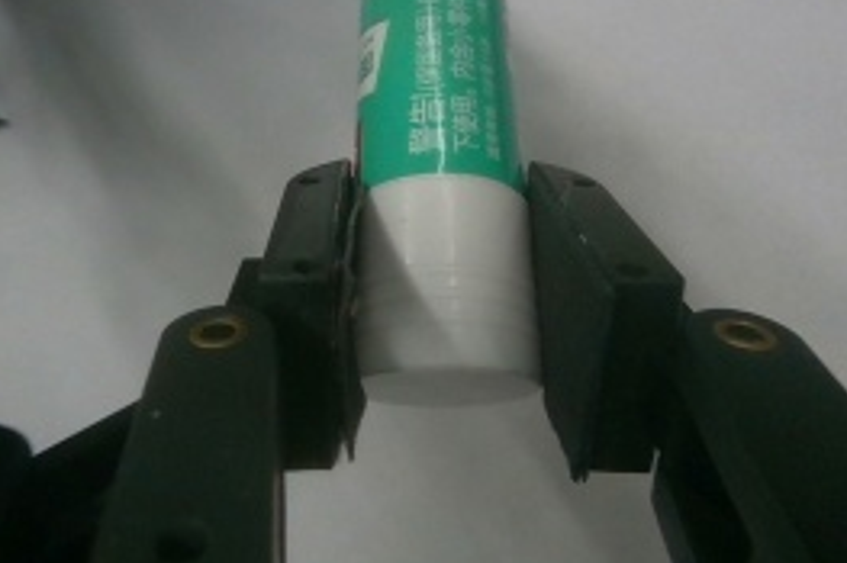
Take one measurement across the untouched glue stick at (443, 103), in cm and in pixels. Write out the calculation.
Physical span ~ 1.9 cm
Opposite edges: (358, 110), (509, 98)
Apparent span = sqrt((509 - 358)**2 + (110 - 98)**2) = 151 px
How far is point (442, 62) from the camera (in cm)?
8.6
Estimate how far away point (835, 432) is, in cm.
5.6
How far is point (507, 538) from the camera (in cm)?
15.4
